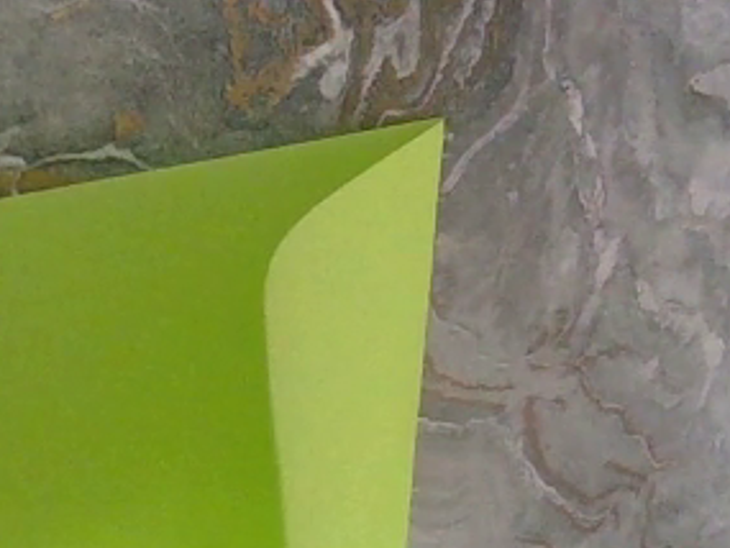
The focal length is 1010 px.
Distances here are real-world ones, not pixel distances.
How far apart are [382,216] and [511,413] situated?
0.055 m

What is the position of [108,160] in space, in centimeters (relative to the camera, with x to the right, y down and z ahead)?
(-2.5, -1.1, 9.9)

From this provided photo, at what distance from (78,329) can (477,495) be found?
3.61 inches

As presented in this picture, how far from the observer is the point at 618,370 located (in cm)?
19.3

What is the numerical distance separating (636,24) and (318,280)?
71mm

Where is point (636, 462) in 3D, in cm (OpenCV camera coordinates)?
(5.7, 4.0, 21.2)

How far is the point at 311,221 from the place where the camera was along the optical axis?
4.66 inches

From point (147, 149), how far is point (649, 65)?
0.313 feet

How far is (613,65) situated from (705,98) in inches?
1.29

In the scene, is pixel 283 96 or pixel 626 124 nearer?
pixel 283 96

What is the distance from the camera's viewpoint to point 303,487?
0.426 ft

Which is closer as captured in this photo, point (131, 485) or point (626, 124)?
point (131, 485)

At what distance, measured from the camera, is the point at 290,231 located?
116mm

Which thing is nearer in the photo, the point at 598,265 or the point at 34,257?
the point at 34,257

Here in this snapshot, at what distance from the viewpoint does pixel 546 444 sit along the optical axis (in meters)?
0.181

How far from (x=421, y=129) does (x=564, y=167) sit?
1.44 inches

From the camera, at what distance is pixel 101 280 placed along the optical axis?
99 millimetres

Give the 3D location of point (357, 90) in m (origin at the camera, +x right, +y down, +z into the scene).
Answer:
(-0.001, -0.021, 0.121)

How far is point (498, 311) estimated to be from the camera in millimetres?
156

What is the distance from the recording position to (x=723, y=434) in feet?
0.797

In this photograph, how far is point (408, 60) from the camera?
0.126 meters
